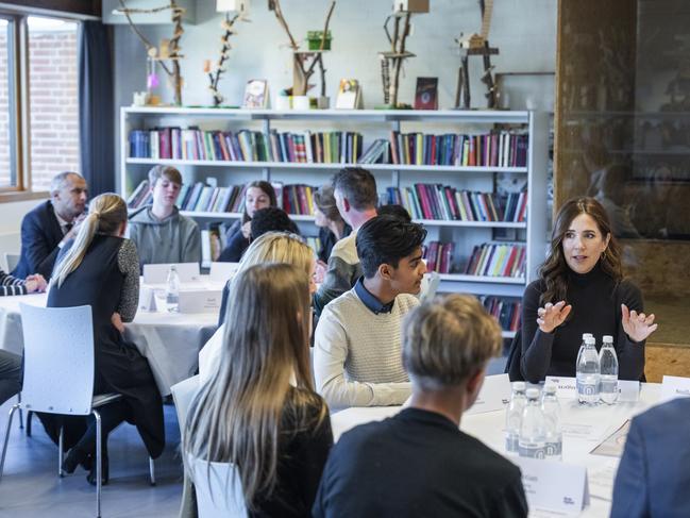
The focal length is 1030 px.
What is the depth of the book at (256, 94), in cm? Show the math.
Opposite edges: (256, 79), (256, 109)
Real size ~ 24.1 cm
Apparent size = 109 - 79 = 30 px
Depth = focal length * real size / apparent size = 1030 * 24.1 / 30 = 827.4 cm
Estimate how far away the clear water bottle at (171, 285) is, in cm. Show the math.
Opposite edges: (174, 265), (171, 312)
Real size ~ 25.2 cm
Apparent size = sqrt((174 - 171)**2 + (312 - 265)**2) = 47 px
Depth = focal length * real size / apparent size = 1030 * 25.2 / 47 = 552.3 cm
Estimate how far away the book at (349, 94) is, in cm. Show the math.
Opposite edges: (348, 78), (347, 109)
Real size ~ 24.1 cm
Apparent size = sqrt((348 - 347)**2 + (109 - 78)**2) = 31 px
Depth = focal length * real size / apparent size = 1030 * 24.1 / 31 = 800.7 cm
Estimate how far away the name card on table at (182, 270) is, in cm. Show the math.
Opposite edges: (142, 275), (199, 272)
Real size ~ 32.8 cm
Apparent size = sqrt((199 - 142)**2 + (275 - 272)**2) = 57 px
Depth = focal length * real size / apparent size = 1030 * 32.8 / 57 = 592.7 cm
